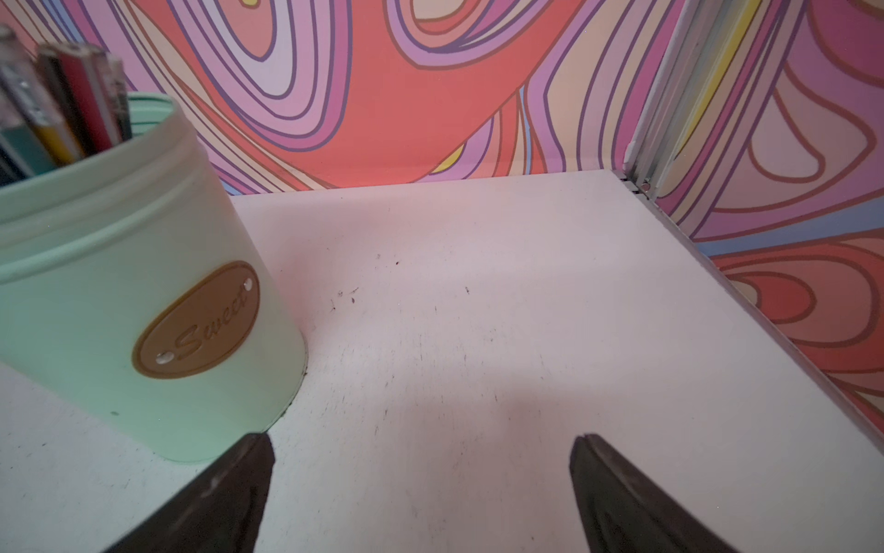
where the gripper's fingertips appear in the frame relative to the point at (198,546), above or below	above
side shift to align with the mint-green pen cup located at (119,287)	left by 11.2 centimetres
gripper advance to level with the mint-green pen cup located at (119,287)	3.4 centimetres
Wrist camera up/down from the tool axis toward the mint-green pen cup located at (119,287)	up
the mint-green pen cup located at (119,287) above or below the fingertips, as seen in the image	above
